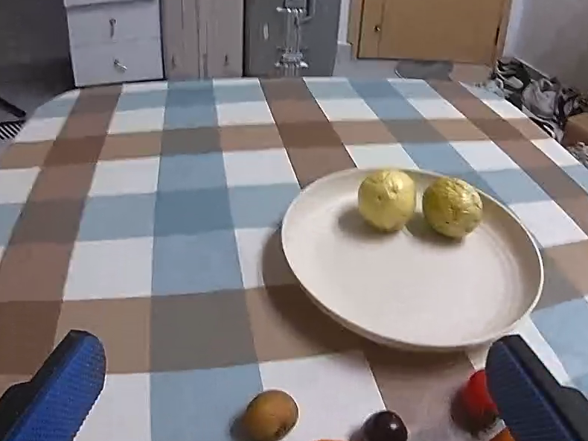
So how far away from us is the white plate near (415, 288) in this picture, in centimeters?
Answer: 31.7
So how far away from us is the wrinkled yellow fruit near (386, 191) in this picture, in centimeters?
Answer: 34.4
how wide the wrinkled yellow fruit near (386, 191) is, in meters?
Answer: 0.045
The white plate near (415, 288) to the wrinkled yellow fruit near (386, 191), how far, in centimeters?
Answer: 7.8
